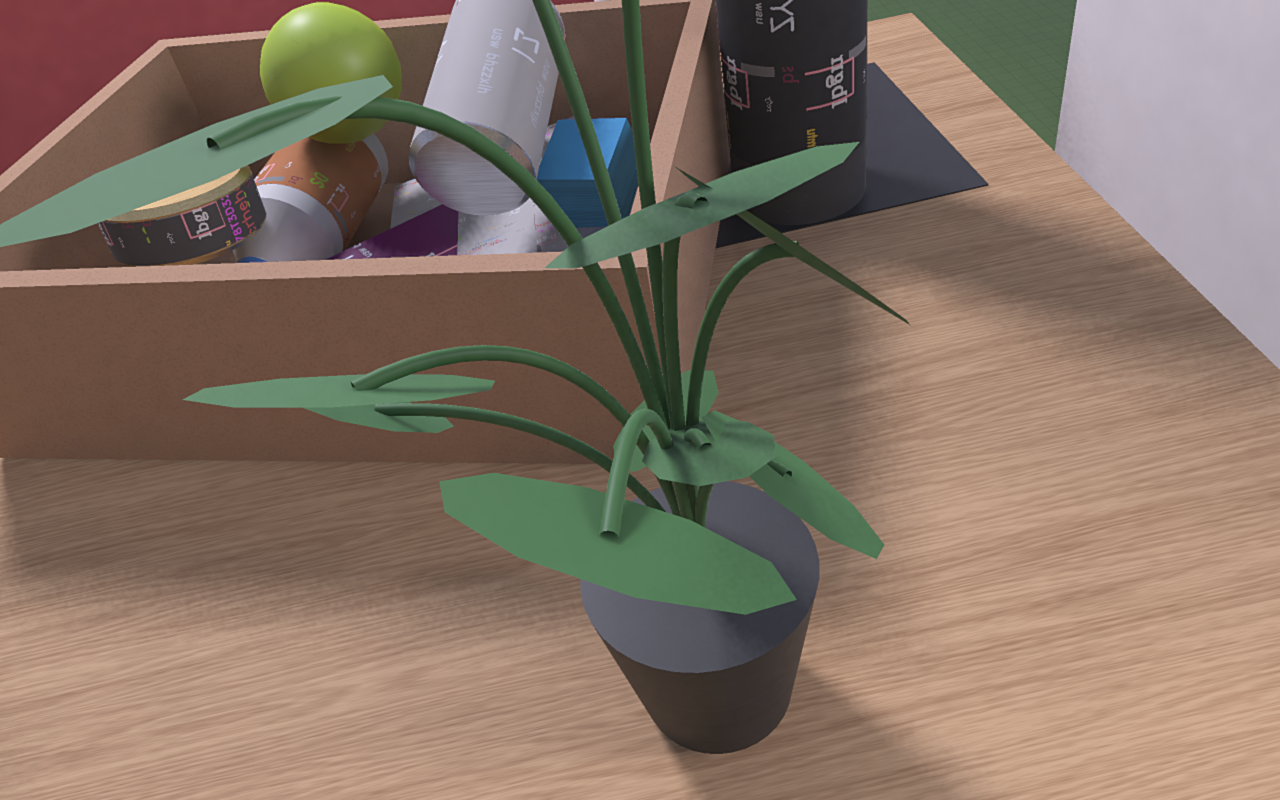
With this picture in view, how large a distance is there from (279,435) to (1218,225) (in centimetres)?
69.0

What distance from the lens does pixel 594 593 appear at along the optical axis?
354mm

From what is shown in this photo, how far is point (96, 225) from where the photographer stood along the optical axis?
0.64 meters

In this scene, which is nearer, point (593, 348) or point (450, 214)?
point (593, 348)

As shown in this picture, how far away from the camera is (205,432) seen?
21.17 inches

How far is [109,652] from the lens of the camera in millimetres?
465

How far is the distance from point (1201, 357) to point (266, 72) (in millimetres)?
542

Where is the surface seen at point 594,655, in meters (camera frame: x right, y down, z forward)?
(-0.019, 0.109, 0.426)

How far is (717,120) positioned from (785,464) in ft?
1.37

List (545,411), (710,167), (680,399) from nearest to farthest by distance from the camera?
1. (680,399)
2. (545,411)
3. (710,167)

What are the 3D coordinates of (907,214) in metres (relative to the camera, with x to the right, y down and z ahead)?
(0.170, -0.118, 0.636)

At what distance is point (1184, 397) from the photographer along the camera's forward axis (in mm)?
486

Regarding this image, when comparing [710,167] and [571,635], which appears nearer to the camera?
[571,635]

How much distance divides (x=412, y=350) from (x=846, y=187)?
1.010 feet

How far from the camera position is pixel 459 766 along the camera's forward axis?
1.301 ft

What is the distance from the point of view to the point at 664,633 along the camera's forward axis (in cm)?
33.7

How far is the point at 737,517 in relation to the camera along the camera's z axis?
370 mm
